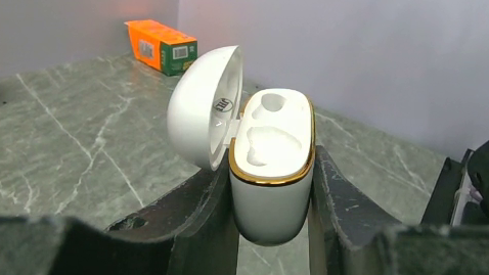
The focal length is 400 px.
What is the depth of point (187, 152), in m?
0.105
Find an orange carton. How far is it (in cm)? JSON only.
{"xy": [167, 50], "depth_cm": 78.8}
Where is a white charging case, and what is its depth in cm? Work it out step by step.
Position in the image: (269, 137)
Edges: (193, 62), (307, 208)
Size in pixels = sqrt((307 - 193)^2 + (208 - 62)^2) = 185 px
True size: about 5.3 cm
Depth = focal length * true size / size in pixels = 400 * 5.3 / 185 = 11.5 cm
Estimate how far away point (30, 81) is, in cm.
68.5
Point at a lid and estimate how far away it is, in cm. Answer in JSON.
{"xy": [206, 99], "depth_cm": 10.2}
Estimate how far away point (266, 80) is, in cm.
90.4
